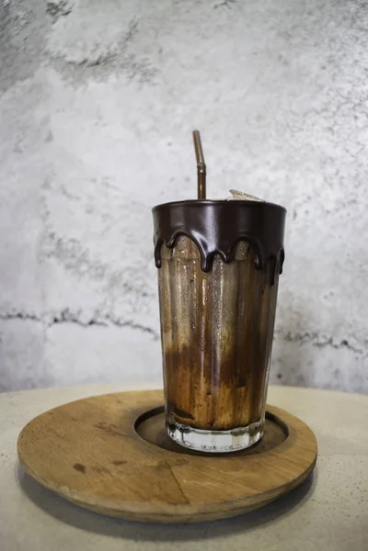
Query: Tell me the distance from the viewpoint to the iced chocolate coffee drink located at 217,317. [inches]
Result: 17.6
Query: So how far is the metal straw located at 200,166 from the round wooden board located at 153,465 in inches?
Result: 7.7
Query: Less than 48 inches between the lens and the metal straw located at 200,166?
Result: Yes.
Query: Give me the range from the camera to the round wooden board located at 153,465. [inches]
Result: 16.1
Query: Tell me the distance from the camera to the spot at 226,279. [inches]
Result: 17.4
Query: How much distance separates the camera from the spot at 208,298 in inches?
Result: 17.6
Query: How far away from the viewer does the spot at 217,444 sit in inches?
Result: 17.8
